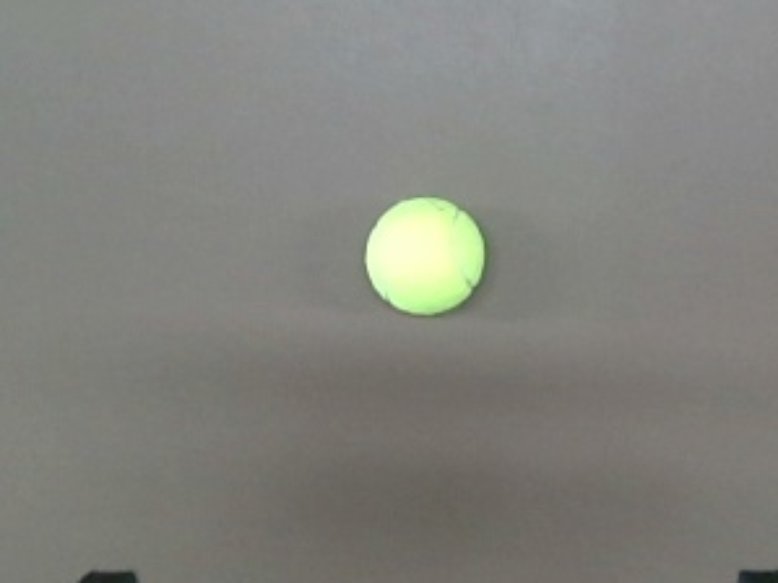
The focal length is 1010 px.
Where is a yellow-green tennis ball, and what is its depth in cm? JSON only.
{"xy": [425, 253], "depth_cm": 55.1}
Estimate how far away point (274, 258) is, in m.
0.600
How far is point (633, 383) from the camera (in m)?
0.607
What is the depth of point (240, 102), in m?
0.593
